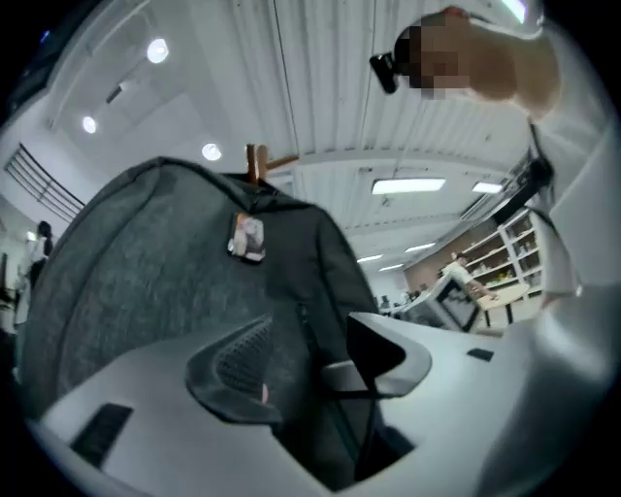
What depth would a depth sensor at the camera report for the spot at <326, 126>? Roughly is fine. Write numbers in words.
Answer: one hundred twenty-three centimetres
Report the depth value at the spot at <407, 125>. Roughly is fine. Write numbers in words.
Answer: one hundred nineteen centimetres
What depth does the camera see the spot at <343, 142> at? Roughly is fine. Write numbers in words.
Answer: one hundred forty-one centimetres
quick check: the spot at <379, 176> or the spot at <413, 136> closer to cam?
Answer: the spot at <413, 136>
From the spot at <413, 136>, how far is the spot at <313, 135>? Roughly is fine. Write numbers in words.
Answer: one hundred twenty-three centimetres
